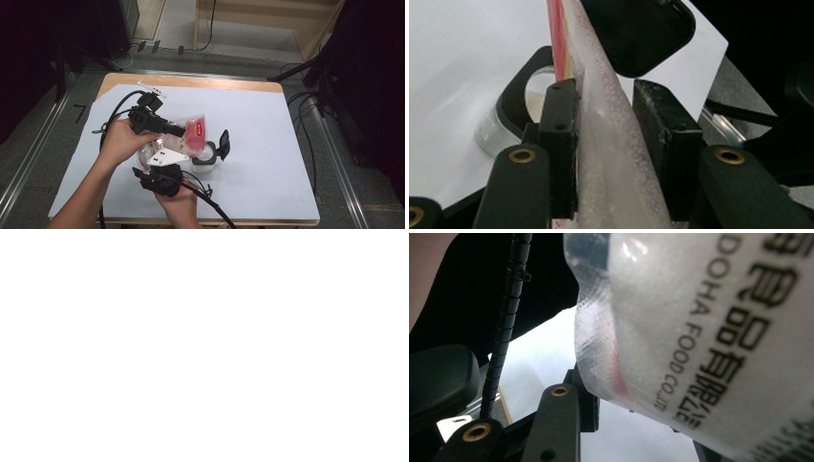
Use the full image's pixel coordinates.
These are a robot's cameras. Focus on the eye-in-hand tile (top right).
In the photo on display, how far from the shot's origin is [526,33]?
324mm

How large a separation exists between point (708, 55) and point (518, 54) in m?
0.296

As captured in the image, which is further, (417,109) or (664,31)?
(417,109)

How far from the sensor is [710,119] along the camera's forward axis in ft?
4.988

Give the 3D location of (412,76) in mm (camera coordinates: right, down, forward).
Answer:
(-164, -32, 246)

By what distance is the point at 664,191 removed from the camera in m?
0.086

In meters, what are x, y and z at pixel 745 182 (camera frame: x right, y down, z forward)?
(0.027, 0.014, 0.071)

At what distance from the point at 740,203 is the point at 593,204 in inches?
1.29

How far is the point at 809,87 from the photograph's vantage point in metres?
0.428

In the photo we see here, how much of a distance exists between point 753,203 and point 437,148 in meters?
0.242

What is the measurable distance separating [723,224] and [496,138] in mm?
197

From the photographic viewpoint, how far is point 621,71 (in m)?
0.247

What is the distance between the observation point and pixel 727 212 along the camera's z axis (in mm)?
65

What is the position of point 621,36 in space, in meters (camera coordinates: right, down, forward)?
(0.006, -0.055, 0.226)

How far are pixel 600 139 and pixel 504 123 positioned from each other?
0.453 feet

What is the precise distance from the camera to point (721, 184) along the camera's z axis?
7.0 cm

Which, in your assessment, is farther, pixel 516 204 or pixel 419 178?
pixel 419 178

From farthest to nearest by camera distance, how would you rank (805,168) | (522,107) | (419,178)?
(805,168)
(419,178)
(522,107)

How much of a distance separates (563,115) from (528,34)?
0.859ft

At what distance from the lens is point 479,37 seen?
0.291 m

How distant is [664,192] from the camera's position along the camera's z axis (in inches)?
3.40

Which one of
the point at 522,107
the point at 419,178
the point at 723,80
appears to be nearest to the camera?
the point at 522,107

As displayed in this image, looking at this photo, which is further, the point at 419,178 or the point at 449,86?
the point at 449,86
